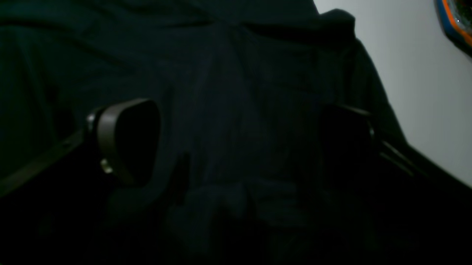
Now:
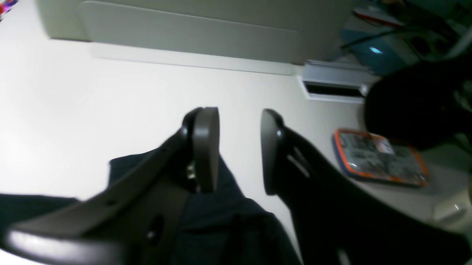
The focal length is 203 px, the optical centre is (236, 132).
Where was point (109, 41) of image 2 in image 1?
out of view
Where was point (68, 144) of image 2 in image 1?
out of view
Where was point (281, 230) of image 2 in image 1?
[373, 67]
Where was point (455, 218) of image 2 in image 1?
out of view
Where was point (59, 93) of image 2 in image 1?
out of view
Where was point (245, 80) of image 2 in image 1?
out of view
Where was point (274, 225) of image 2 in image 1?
[365, 59]
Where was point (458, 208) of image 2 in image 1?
out of view
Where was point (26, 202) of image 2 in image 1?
out of view
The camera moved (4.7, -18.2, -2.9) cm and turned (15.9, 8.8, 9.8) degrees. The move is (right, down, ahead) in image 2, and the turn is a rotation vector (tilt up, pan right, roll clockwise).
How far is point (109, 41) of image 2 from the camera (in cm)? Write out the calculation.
In image 1: out of view, so can't triangulate
Depth ≈ 44.6 cm
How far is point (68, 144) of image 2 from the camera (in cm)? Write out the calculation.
In image 1: out of view, so can't triangulate
Depth ≈ 31.2 cm
